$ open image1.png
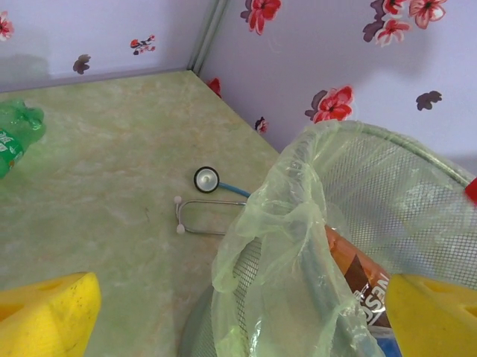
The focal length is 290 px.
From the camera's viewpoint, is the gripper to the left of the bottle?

no

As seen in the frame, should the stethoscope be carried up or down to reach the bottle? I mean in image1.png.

up

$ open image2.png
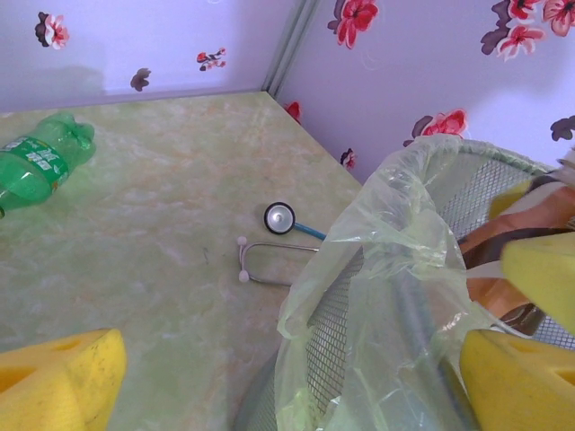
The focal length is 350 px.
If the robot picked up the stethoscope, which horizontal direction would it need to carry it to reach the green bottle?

left

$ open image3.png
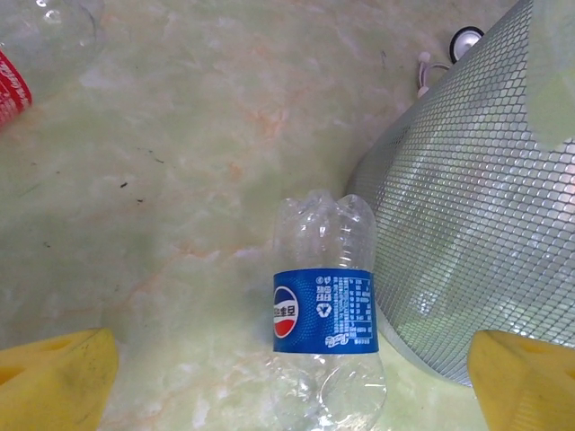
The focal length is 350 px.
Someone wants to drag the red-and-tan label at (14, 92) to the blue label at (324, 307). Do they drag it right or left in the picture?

right

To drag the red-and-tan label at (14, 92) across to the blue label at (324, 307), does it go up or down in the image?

down

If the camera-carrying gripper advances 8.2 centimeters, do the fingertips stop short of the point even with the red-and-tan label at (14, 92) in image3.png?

yes

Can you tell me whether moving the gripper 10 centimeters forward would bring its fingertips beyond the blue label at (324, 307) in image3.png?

yes

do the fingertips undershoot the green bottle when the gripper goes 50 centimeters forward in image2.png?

no

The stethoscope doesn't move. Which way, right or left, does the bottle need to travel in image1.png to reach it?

right

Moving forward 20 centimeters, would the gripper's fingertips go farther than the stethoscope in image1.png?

no

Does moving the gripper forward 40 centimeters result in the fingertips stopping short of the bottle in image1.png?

no

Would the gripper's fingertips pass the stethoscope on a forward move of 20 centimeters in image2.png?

no

